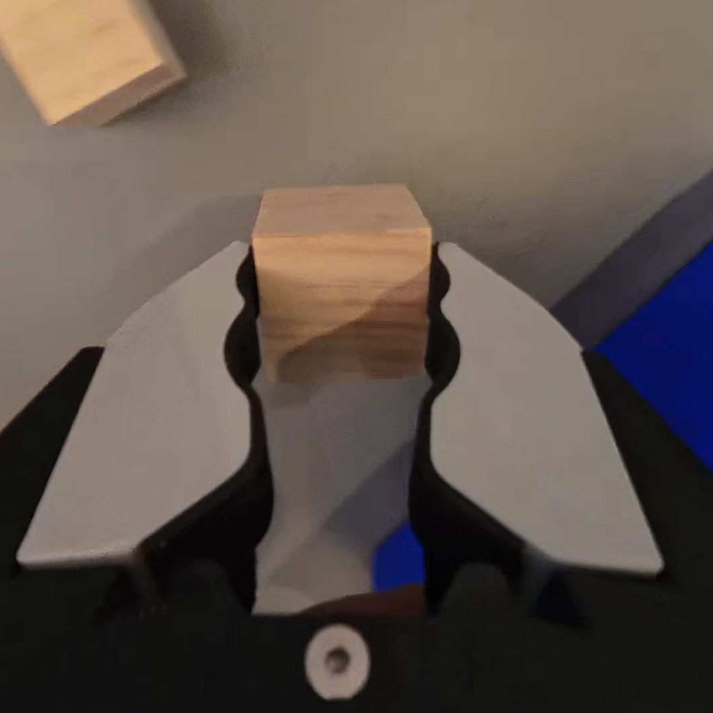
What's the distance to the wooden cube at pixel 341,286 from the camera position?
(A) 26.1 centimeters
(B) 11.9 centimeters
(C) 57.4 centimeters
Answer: (B) 11.9 centimeters
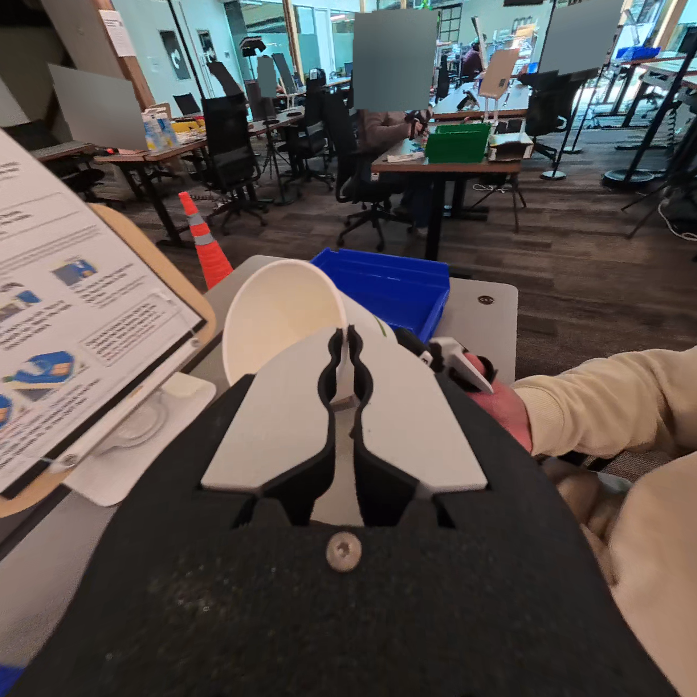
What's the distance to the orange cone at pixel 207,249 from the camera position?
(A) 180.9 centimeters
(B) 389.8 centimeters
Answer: (A) 180.9 centimeters
